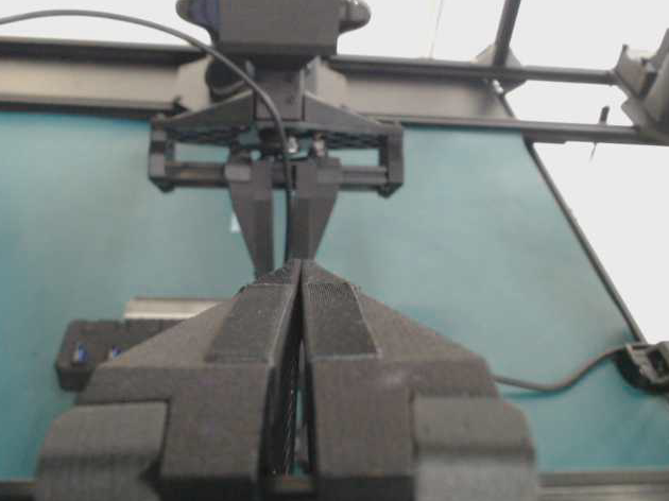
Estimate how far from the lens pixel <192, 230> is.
Its depth is about 61.1 cm.
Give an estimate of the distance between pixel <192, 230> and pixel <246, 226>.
Estimated: 25.5 cm.
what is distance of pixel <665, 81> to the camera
About 83.5 cm from the camera.
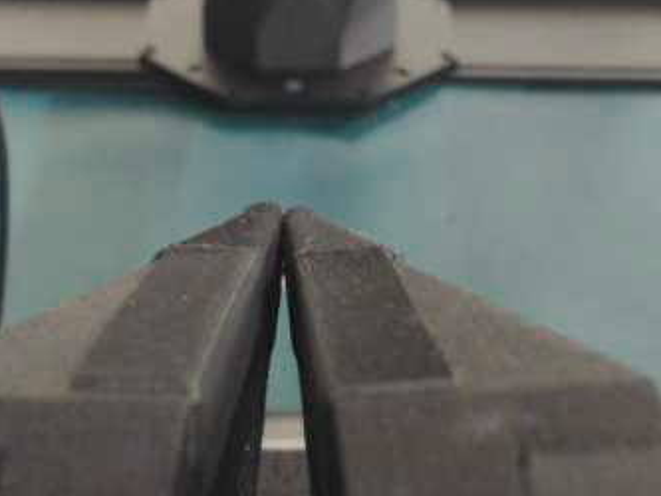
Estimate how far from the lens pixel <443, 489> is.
Its depth is about 6.2 cm.
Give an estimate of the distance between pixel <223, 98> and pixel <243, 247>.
Estimated: 64.6 cm.
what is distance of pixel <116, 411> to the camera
About 6.8 cm from the camera.
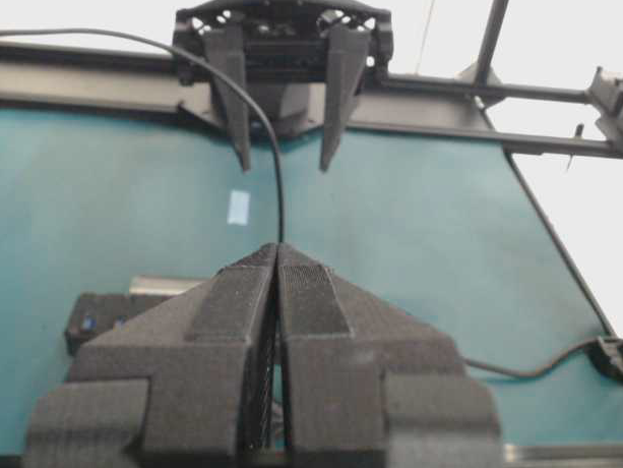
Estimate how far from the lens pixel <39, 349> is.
Its depth is about 47.4 cm.
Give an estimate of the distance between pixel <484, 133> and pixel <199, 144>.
Estimated: 36.7 cm.
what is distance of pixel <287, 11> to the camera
About 37.4 cm from the camera.
